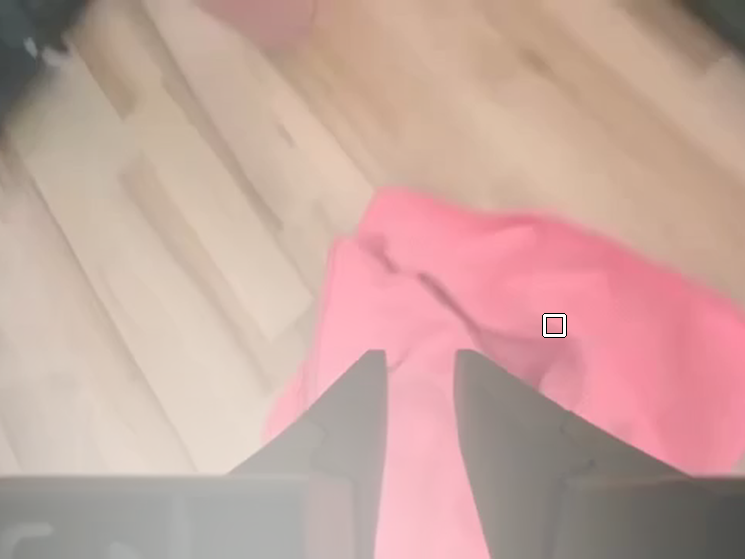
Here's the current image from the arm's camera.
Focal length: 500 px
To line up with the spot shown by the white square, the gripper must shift right.
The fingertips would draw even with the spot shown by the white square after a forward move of 4.7in.
